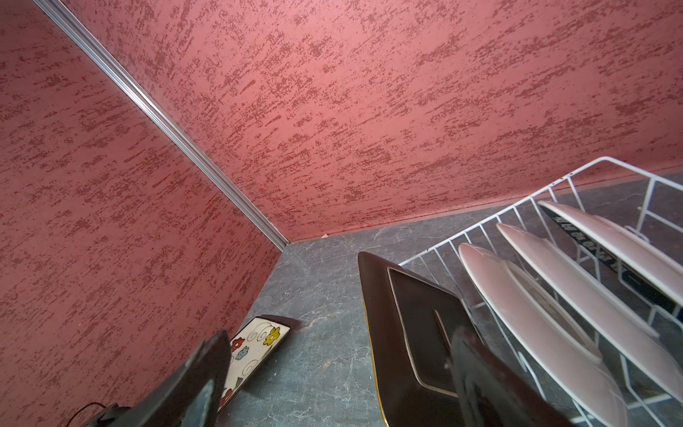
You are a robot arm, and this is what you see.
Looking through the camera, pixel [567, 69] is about 35.3 cm away.
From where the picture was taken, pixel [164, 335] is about 65.4 cm away.
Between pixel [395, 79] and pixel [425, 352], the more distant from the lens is pixel [395, 79].
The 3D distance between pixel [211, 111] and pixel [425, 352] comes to 71.1 cm.
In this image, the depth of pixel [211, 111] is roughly 65.6 cm.
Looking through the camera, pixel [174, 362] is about 66.0 cm away.
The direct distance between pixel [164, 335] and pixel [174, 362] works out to 7.8 cm.
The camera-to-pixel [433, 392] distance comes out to 21.1 cm.
